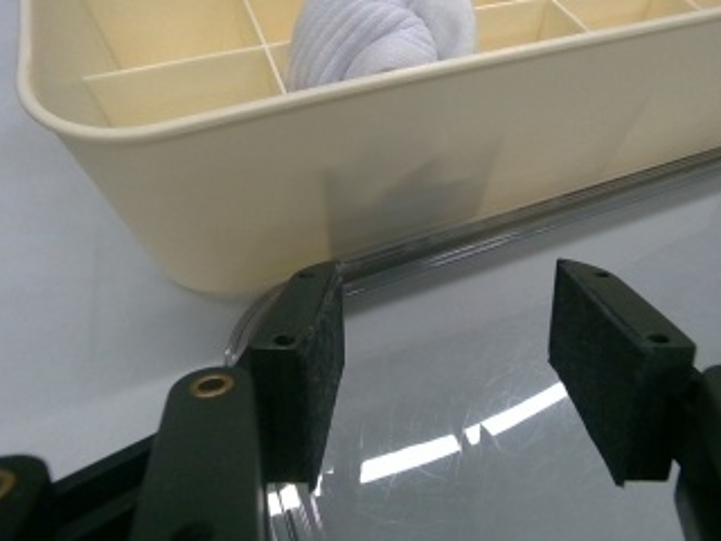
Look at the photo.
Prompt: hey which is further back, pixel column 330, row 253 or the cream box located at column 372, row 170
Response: Pixel column 330, row 253 is further.

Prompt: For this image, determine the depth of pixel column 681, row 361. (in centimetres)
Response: The camera is 7 cm from pixel column 681, row 361.

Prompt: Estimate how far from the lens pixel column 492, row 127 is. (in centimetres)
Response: The camera is 14 cm from pixel column 492, row 127.

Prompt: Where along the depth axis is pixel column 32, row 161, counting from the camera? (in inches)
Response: That's 8 in.

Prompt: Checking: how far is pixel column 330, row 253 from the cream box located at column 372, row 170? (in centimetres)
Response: Around 4 cm, point to point.

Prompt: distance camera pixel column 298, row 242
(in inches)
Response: 6 in.

